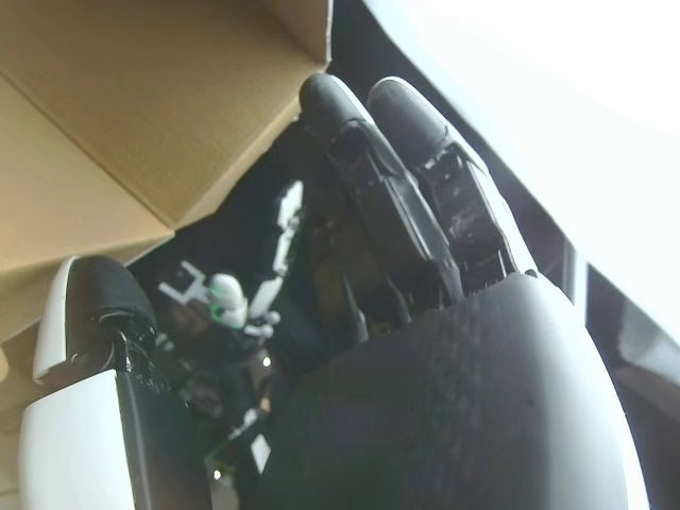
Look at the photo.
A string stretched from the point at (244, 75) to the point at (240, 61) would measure 1.0 cm.
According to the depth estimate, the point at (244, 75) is 22.7 cm from the camera.
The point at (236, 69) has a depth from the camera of 22.6 cm.
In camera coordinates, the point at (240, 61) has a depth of 22.6 cm.
